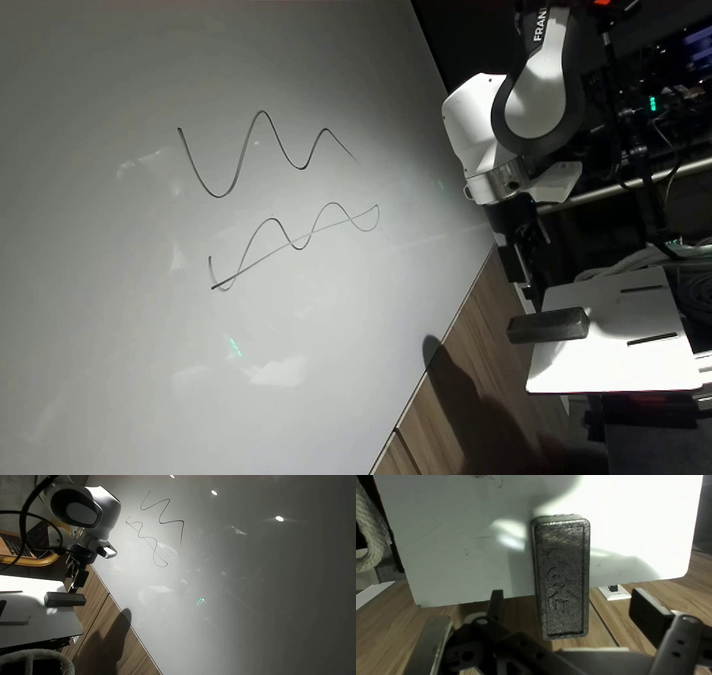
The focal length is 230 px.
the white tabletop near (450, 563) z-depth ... 24.1 centimeters
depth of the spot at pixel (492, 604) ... 12.9 centimeters
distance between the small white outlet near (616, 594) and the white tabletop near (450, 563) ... 65.4 centimeters
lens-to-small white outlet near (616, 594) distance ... 78.3 centimeters
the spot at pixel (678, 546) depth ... 24.1 centimeters
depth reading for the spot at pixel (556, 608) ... 22.7 centimeters
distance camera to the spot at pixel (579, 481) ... 21.7 centimeters
